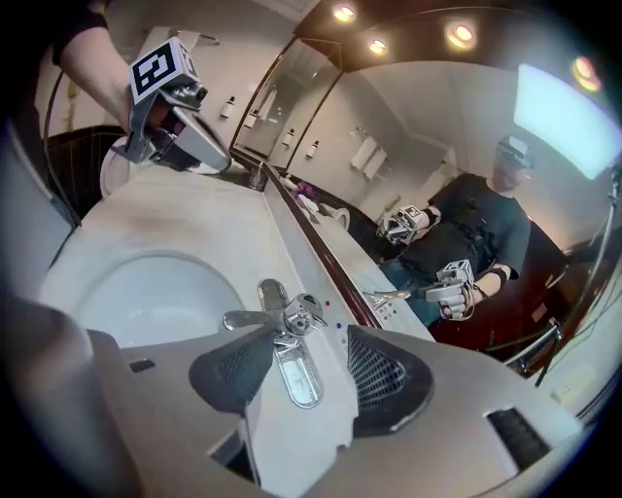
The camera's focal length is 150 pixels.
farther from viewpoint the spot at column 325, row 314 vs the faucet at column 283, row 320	the spot at column 325, row 314
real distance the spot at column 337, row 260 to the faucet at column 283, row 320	16.0 centimetres
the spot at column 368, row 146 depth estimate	129.4 centimetres
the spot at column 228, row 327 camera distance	13.4 centimetres
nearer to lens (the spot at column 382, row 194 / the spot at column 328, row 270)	the spot at column 328, row 270
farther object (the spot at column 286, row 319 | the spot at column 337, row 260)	the spot at column 337, row 260
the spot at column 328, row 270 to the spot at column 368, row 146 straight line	159.8 centimetres
